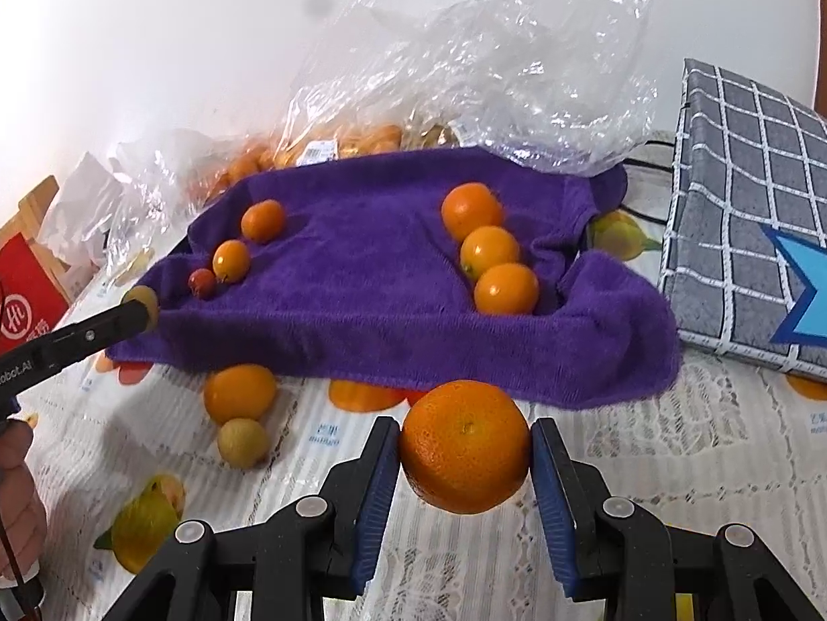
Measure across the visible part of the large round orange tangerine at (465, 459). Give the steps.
Physical span ≈ 3.8 cm
Opposite edges: (465, 380), (465, 514)
Apparent span = 514 - 380 = 134 px
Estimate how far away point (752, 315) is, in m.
0.172
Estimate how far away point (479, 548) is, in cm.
14.1
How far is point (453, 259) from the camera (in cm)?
26.2
